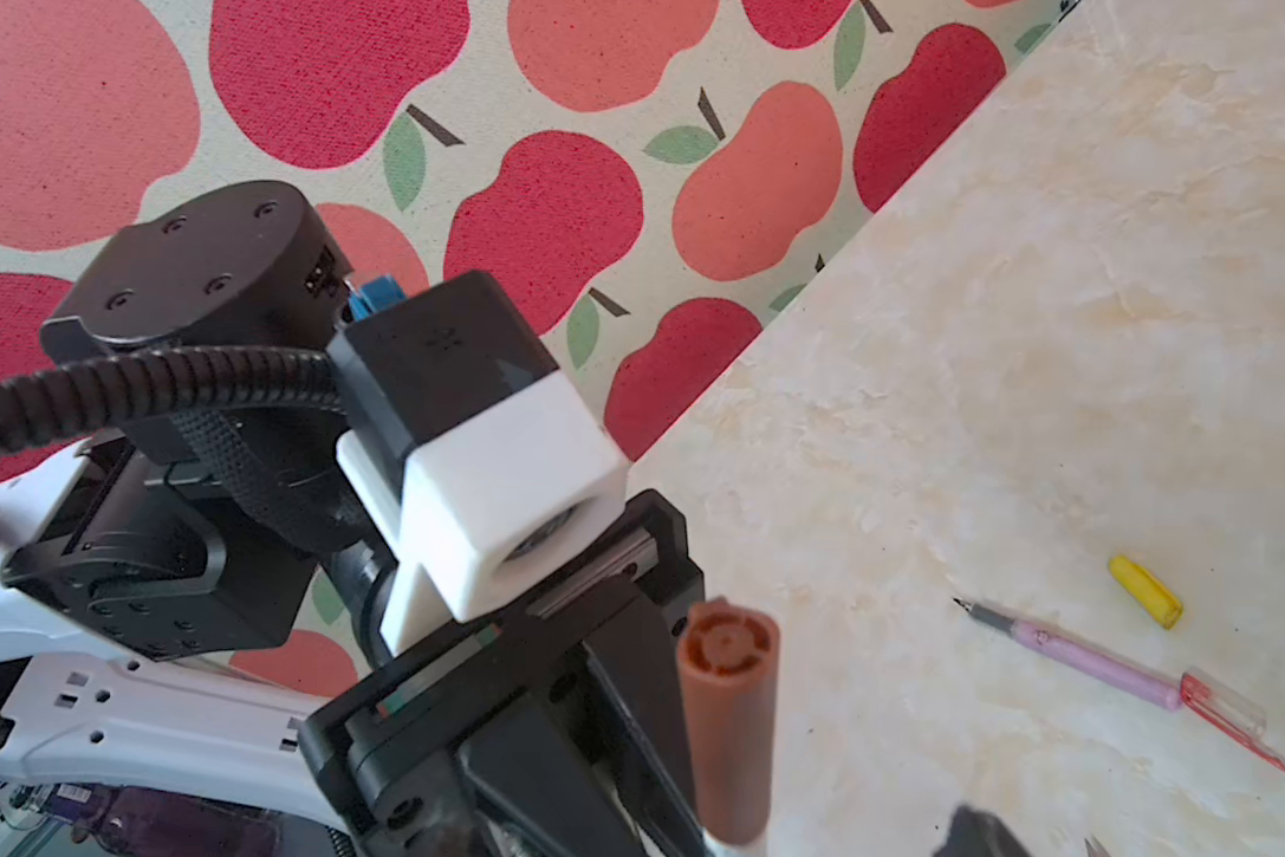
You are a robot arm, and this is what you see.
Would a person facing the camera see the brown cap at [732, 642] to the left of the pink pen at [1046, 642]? no
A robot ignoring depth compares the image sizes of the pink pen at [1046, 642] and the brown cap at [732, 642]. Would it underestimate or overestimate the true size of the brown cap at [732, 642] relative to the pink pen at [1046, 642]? overestimate
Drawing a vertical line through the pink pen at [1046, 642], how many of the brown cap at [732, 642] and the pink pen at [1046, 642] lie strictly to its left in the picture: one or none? one
